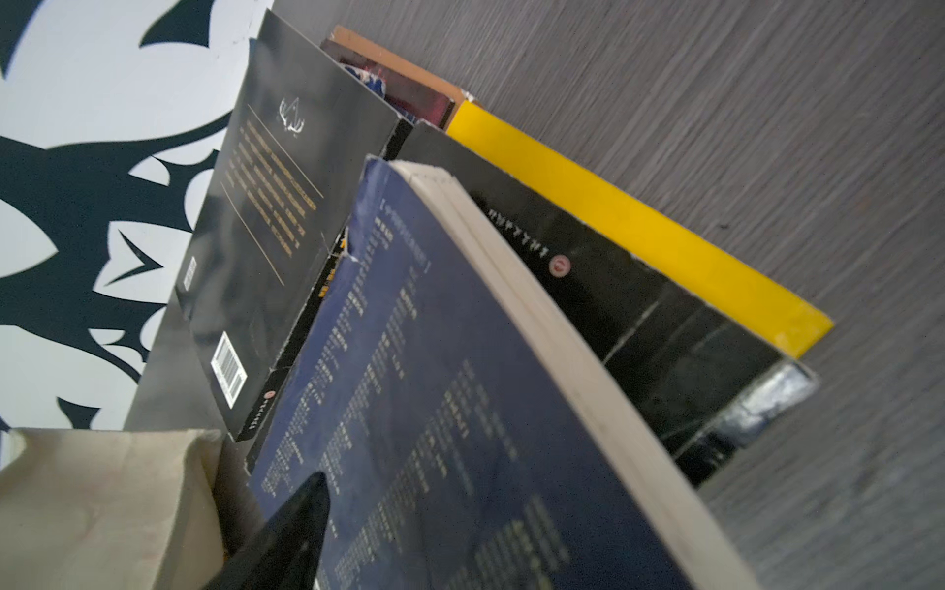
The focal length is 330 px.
the black book at (x=306, y=128) left-right relation to gripper:
Left
jaw tips to the black book at (x=306, y=128) forward along the tool axis:
5 inches
the black book at (x=306, y=128) vertical alignment error from the tool axis, hand camera:
Up by 3 inches
